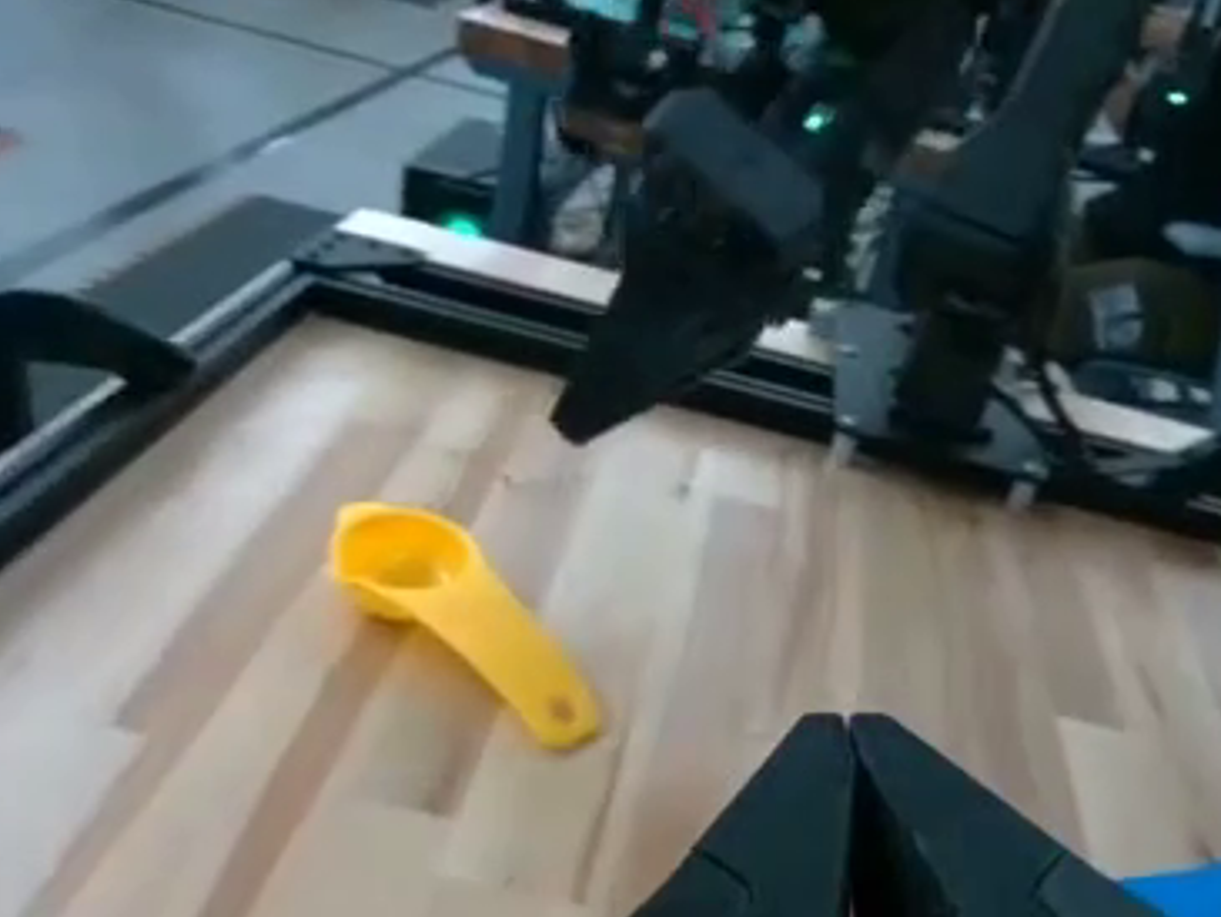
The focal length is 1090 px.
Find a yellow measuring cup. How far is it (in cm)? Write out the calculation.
Position in the image: (409, 570)
Opposite edges: (339, 513), (596, 706)
Span in pixels = √((596 - 339)² + (706 - 513)²) = 321 px
Physical span ≈ 12.8 cm
Depth = focal length · physical span / span in pixels = 1090 · 12.8 / 321 = 43.5 cm
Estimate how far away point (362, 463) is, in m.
0.499
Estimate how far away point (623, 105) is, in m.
0.371
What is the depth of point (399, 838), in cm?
33.6
